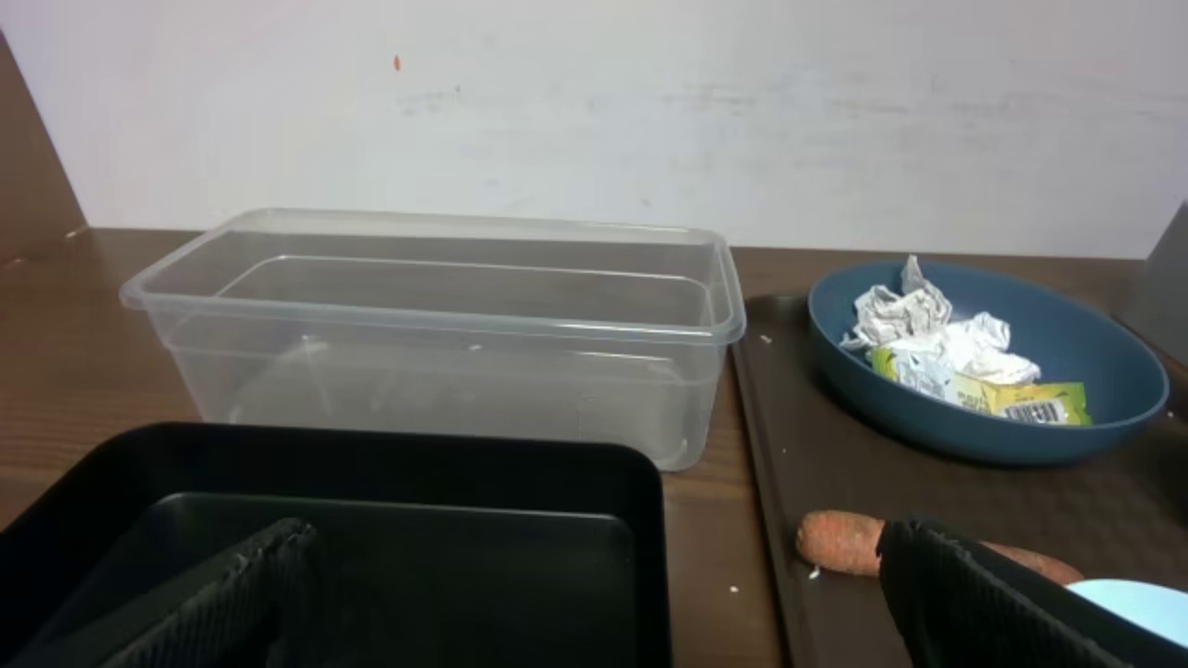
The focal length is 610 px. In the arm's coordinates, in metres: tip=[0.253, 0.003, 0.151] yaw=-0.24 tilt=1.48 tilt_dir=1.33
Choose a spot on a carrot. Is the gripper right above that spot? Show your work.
Carrot: at (839, 535)
Spot straight below the gripper: below the image
Error right in the image ≈ 0.114 m
Error up in the image ≈ 0.120 m
Image right, in the arm's axes = (cos(yaw), sin(yaw)) = (cos(-0.24), sin(-0.24)) = (0.971, -0.238)
Image up, in the arm's axes = (-sin(yaw), cos(yaw)) = (0.238, 0.971)
Move = error right · image right + error up · image up = 0.114 · (0.971, -0.238) + 0.120 · (0.238, 0.971) = (0.139, 0.089) m
New position = tip + move = (0.253, 0.003) + (0.139, 0.089) = (0.392, 0.092) m
Distance to move = √(0.139² + 0.089²) = 0.165 m
Lined up (within 0.02 m)? 0.165 ≥ 0.02, so no
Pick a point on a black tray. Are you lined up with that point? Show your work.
Black tray: at (496, 531)
Spot straight below the gripper: below the image
Error right in the image ≈ -0.044 m
Error up in the image ≈ 0.139 m
Image right, in the arm's axes = (cos(yaw), sin(yaw)) = (cos(-0.24), sin(-0.24)) = (0.971, -0.238)
Image up, in the arm's axes = (-sin(yaw), cos(yaw)) = (0.238, 0.971)
Move = error right · image right + error up · image up = -0.044 · (0.971, -0.238) + 0.139 · (0.238, 0.971) = (-0.010, 0.145) m
New position = tip + move = (0.253, 0.003) + (-0.010, 0.145) = (0.243, 0.148) m
Distance to move = √((-0.010)² + 0.145²) = 0.145 m
Lined up (within 0.02 m)? 0.145 ≥ 0.02, so no
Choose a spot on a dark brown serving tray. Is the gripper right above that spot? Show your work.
Dark brown serving tray: at (1096, 513)
Spot straight below the gripper: below the image
Error right in the image ≈ 0.269 m
Error up in the image ≈ 0.159 m
Image right, in the arm's axes = (cos(yaw), sin(yaw)) = (cos(-0.24), sin(-0.24)) = (0.971, -0.238)
Image up, in the arm's axes = (-sin(yaw), cos(yaw)) = (0.238, 0.971)
Move = error right · image right + error up · image up = 0.269 · (0.971, -0.238) + 0.159 · (0.238, 0.971) = (0.299, 0.090) m
New position = tip + move = (0.253, 0.003) + (0.299, 0.090) = (0.552, 0.093) m
Distance to move = √(0.299² + 0.090²) = 0.312 m
Lined up (within 0.02 m)? 0.312 ≥ 0.02, so no
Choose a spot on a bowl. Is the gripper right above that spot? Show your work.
Bowl: at (1066, 336)
Spot straight below the gripper: below the image
Error right in the image ≈ 0.324 m
Error up in the image ≈ 0.287 m
Image right, in the arm's axes = (cos(yaw), sin(yaw)) = (cos(-0.24), sin(-0.24)) = (0.971, -0.238)
Image up, in the arm's axes = (-sin(yaw), cos(yaw)) = (0.238, 0.971)
Move = error right · image right + error up · image up = 0.324 · (0.971, -0.238) + 0.287 · (0.238, 0.971) = (0.383, 0.202) m
New position = tip + move = (0.253, 0.003) + (0.383, 0.202) = (0.636, 0.205) m
Distance to move = √(0.383² + 0.202²) = 0.433 m
Lined up (within 0.02 m)? 0.433 ≥ 0.02, so no
